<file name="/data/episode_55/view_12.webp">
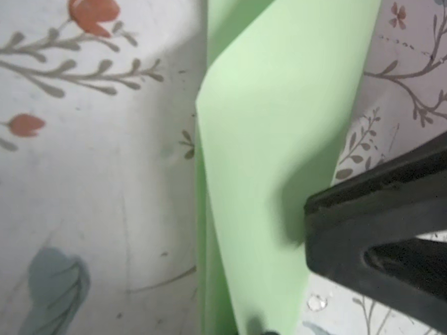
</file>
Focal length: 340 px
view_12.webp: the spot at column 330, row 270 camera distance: 3.5 inches
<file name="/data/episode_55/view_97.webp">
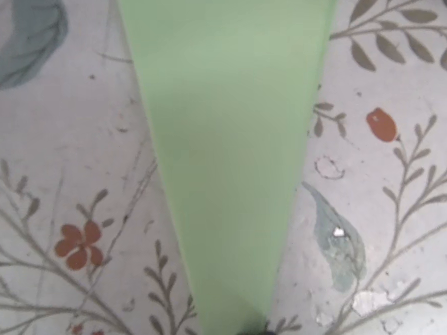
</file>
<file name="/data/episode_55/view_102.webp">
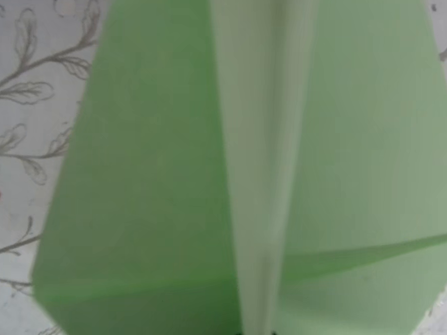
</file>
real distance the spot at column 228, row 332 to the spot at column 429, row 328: 3.2 inches
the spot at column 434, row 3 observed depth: 3.6 inches
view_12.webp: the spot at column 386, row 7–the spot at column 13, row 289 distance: 5.8 inches
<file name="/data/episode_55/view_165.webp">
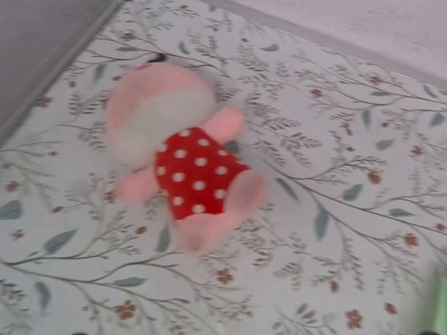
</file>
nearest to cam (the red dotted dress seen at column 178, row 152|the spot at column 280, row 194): The red dotted dress seen at column 178, row 152
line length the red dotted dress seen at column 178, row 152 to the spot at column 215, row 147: 1.3 inches
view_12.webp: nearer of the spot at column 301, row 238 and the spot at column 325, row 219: The spot at column 325, row 219
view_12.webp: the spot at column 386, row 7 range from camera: 5.1 inches
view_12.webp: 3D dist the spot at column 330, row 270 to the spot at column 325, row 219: 0.6 inches
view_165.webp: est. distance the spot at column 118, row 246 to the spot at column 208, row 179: 4.4 inches
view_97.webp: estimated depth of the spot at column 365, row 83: 3.3 inches
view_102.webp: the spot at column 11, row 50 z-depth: 4.2 inches
